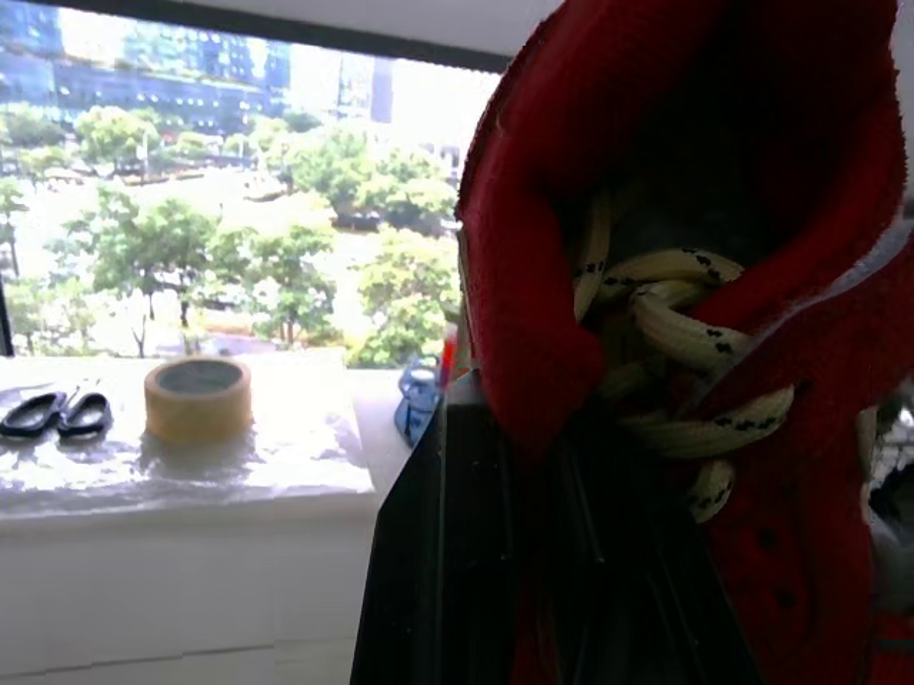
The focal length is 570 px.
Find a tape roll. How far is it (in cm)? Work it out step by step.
Position in the image: (197, 398)
Opposite edges: (146, 401), (250, 401)
Span in the image = 250 − 146 = 104 px
Actual span ≈ 9.4 cm
Depth = focal length × actual span / span in the image = 570 × 9.4 / 104 = 51.5 cm
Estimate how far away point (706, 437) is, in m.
0.069
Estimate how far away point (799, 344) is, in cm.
6.5
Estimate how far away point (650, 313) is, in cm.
7.0
